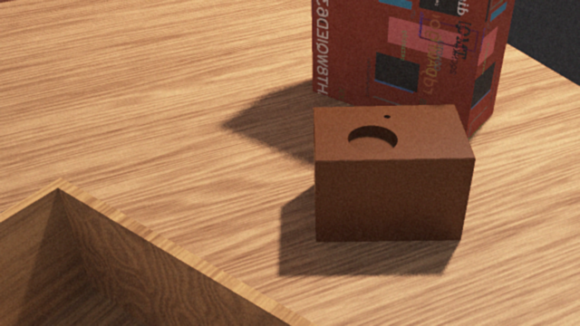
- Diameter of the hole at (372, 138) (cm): 2.8
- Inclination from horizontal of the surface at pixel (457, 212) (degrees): 90
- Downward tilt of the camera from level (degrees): 36
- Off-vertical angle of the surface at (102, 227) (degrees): 0
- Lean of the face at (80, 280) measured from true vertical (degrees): 0
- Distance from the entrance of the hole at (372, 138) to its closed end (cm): 0.6
